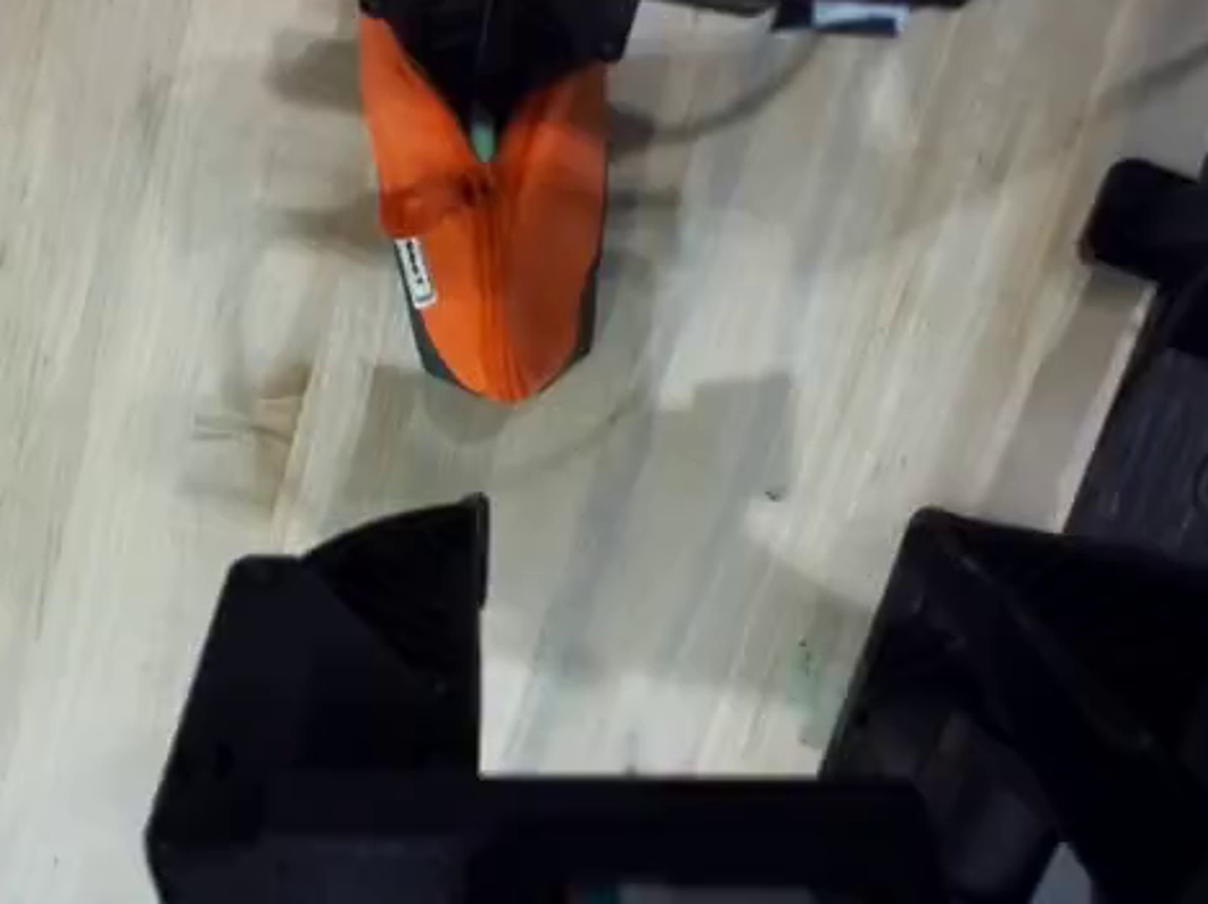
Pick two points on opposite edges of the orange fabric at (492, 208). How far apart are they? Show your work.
True size ~ 8.9 cm
Endpoints: (382, 208), (601, 208)
Size in pixels = 601 - 382 = 219 px
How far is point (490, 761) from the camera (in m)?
0.457
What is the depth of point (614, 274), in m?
0.423
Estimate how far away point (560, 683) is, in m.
0.450
